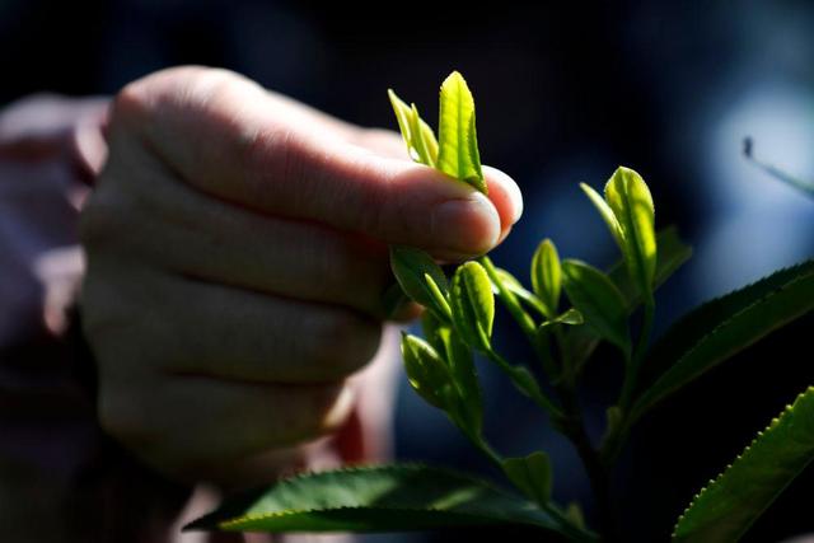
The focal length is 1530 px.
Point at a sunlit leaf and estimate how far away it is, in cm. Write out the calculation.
Pixel: (635, 225)
Opposite edges: (622, 167), (649, 298)
Size in pixels = √((649 − 622)² + (298 − 167)²) = 134 px
Real size ≈ 2.7 cm
Depth = focal length × real size / size in pixels = 1530 × 2.7 / 134 = 30.8 cm
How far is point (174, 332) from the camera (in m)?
0.459
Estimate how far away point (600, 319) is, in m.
0.323
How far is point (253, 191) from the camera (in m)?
0.418
